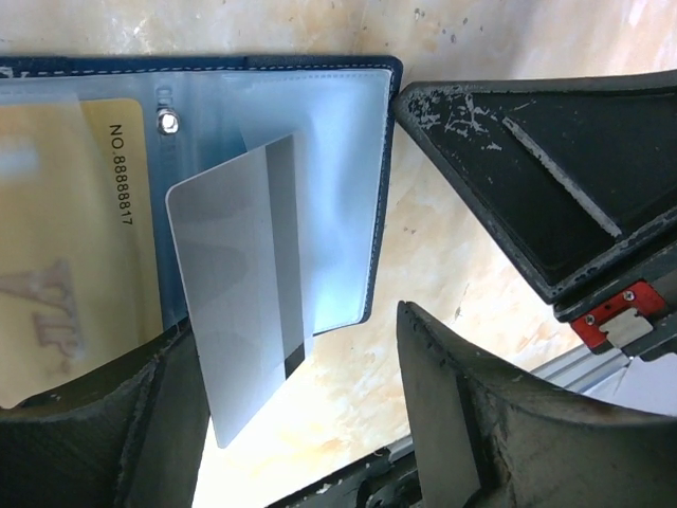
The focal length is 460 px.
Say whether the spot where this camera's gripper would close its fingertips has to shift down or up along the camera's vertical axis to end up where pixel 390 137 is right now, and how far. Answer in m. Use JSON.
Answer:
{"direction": "up", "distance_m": 0.059}

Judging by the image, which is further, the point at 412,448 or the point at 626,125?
the point at 412,448

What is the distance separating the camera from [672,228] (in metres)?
0.111

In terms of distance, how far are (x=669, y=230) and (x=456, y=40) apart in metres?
0.089

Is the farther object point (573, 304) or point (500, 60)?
point (500, 60)

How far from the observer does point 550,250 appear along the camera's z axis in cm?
12.6

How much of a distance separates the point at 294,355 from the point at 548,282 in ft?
0.288

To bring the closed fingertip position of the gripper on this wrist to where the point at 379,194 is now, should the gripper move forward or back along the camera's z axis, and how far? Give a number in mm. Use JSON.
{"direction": "forward", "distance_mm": 19}

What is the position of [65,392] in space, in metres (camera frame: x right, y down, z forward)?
(-0.047, 0.024, 0.074)

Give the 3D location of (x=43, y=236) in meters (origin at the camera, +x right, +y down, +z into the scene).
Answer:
(-0.065, -0.004, 0.095)

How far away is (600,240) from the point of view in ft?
0.399

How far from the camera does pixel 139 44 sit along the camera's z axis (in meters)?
0.100

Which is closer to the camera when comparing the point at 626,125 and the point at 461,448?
the point at 461,448

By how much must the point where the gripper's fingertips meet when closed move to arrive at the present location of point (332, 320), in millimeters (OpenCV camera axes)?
(8, 7, 34)

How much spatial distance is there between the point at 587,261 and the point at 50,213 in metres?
0.129

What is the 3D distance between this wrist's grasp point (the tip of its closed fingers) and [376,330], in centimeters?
7.3

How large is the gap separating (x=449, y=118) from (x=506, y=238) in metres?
0.041

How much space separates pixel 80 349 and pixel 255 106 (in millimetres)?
80

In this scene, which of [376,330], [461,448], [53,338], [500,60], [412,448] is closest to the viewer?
[461,448]

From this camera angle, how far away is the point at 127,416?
0.071 metres

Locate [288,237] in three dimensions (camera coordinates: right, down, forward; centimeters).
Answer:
(-1.6, -0.5, 14.2)

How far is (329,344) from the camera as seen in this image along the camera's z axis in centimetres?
19.7

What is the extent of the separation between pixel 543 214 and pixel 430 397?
0.059 m

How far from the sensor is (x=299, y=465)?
0.730 feet

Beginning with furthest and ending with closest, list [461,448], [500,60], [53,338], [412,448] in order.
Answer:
[412,448] > [500,60] > [53,338] > [461,448]

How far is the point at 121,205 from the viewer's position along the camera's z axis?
0.108m

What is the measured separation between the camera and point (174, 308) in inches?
5.15
